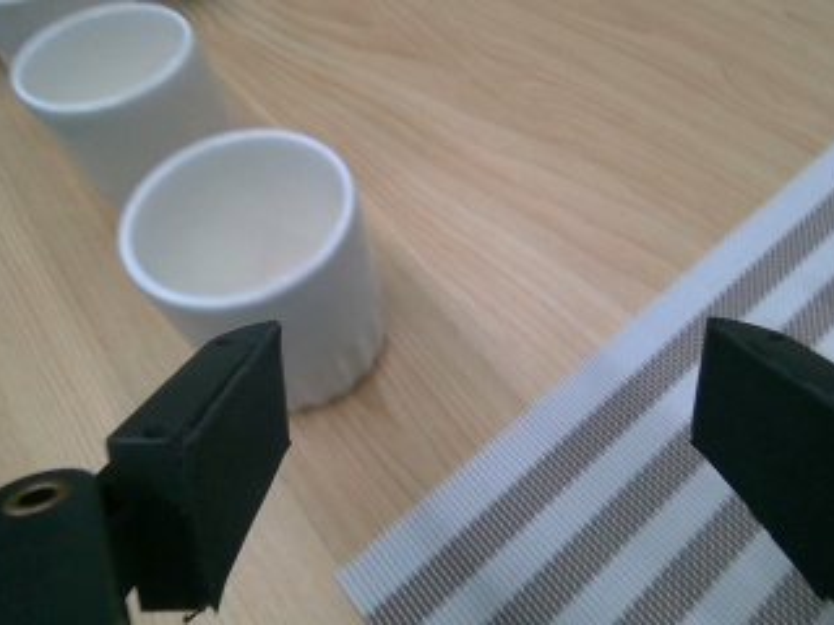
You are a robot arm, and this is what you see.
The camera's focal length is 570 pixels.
[request] Give the small white glazed ceramic cup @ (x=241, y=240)'s coordinates in the camera frame, in cm, with axes x right, y down, z forward.
[reply] (-6.4, -2.3, 18.0)
